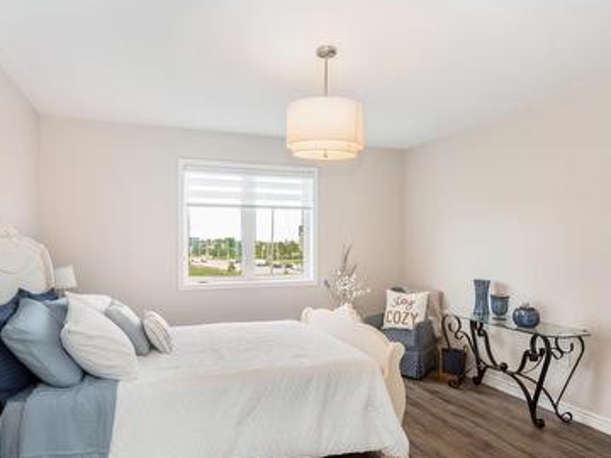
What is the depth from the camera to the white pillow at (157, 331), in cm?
274.8
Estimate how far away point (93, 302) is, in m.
2.91
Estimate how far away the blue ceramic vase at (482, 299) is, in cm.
377.7
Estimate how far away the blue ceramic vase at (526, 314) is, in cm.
330.9
